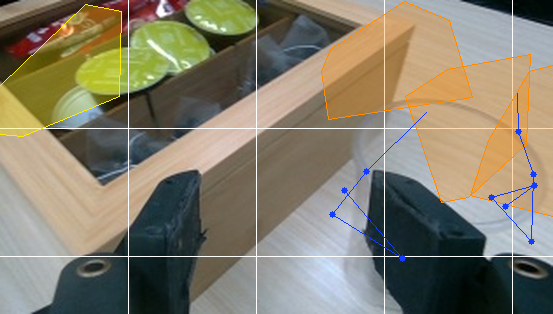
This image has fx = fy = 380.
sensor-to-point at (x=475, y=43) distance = 16.0 in
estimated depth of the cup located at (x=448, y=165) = 7.4 in
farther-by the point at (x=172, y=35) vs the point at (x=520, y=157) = 4.0 in
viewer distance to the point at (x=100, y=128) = 7.5 in
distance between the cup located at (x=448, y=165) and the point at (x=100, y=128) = 6.9 in
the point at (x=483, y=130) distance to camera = 6.8 in
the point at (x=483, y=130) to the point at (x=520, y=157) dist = 0.7 in
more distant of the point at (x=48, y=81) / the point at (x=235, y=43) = the point at (x=235, y=43)
